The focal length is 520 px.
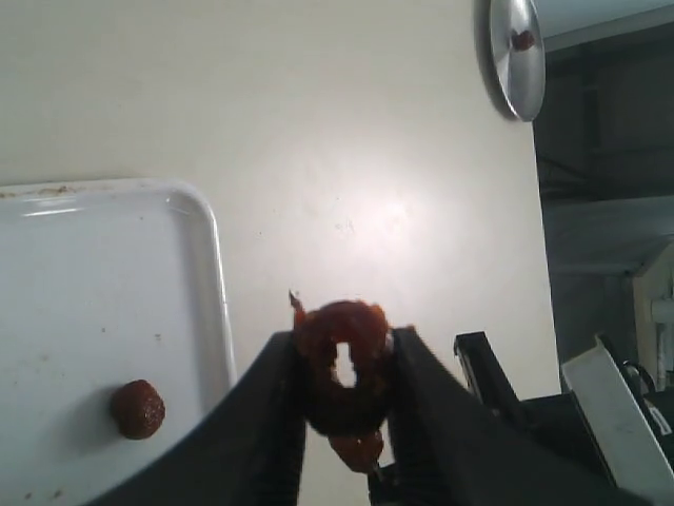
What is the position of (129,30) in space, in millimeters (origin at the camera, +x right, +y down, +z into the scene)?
(-116, -112, 293)

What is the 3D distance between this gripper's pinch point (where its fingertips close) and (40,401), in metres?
0.193

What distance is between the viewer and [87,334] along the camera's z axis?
0.864 feet

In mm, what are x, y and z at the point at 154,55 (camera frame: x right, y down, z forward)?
(-106, -101, 305)

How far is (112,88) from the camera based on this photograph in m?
0.283

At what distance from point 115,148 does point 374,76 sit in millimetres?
275

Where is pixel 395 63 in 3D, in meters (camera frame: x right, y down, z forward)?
(0.060, -0.165, 0.518)

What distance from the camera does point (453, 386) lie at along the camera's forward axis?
0.291 ft

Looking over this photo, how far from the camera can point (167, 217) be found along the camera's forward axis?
30.3 centimetres

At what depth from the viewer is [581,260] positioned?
2006 mm

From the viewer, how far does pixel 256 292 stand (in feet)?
1.168

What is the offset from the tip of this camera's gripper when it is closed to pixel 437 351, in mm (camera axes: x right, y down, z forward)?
(107, 98, 431)

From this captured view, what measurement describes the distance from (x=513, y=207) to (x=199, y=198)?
551 millimetres

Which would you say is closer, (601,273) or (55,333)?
(55,333)

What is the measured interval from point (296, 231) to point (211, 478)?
0.329 m

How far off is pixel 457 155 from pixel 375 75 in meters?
0.176

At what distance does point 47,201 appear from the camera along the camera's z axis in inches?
9.73

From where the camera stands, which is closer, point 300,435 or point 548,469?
point 548,469

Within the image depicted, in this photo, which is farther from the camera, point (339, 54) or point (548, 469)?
point (339, 54)

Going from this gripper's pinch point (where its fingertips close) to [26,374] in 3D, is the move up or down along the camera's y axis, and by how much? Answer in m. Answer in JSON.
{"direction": "down", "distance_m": 0.035}

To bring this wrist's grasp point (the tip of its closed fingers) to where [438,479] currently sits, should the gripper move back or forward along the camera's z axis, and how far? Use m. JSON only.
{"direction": "back", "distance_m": 0.050}

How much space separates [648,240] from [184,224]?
2124mm

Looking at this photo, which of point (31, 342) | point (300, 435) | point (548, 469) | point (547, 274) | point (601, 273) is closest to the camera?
point (548, 469)

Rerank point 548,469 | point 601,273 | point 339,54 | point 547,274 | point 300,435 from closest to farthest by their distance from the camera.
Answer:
point 548,469, point 300,435, point 339,54, point 547,274, point 601,273

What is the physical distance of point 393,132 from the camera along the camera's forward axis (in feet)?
1.664

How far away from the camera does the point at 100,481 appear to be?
264 mm

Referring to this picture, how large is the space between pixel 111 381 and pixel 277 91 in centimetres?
22.5
